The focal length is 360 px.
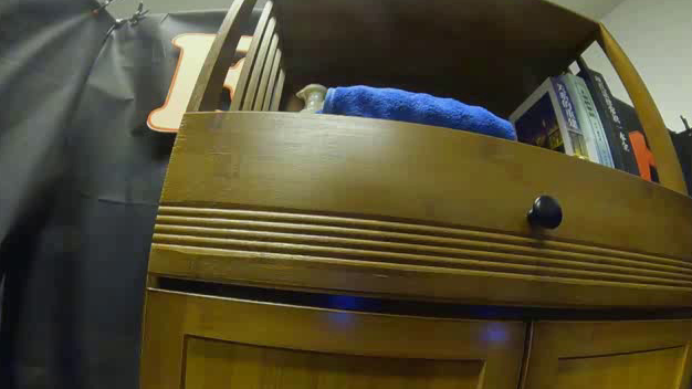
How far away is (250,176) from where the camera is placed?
230mm

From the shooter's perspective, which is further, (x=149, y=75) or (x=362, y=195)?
(x=149, y=75)

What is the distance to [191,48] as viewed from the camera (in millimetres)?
671

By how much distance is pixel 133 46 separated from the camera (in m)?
0.656

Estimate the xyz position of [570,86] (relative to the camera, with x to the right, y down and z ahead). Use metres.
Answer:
(0.345, -0.210, 0.446)

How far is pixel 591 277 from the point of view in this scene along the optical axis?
8.49 inches

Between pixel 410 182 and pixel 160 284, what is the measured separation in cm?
18.3

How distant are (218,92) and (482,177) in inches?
9.78

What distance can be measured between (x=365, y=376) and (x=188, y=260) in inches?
5.53

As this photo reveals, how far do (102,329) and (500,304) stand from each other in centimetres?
60.3

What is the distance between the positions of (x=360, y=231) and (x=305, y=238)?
0.114 ft

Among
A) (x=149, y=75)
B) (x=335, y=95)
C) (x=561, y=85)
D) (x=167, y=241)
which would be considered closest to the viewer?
(x=167, y=241)

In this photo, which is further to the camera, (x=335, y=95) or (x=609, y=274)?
(x=335, y=95)

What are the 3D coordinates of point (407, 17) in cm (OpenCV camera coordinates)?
(11.1, -35.6, 53.9)

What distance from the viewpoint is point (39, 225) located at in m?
0.406

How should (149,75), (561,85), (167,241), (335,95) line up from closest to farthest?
(167,241) < (335,95) < (561,85) < (149,75)

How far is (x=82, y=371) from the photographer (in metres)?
0.411

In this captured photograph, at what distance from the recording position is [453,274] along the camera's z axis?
8.32 inches

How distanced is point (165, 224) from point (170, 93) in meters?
0.550

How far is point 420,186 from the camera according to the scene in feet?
0.776

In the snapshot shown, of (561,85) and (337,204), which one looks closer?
(337,204)

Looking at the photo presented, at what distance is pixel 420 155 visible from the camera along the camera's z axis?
248 mm

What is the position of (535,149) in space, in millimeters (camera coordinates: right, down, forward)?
(155, -49, 262)
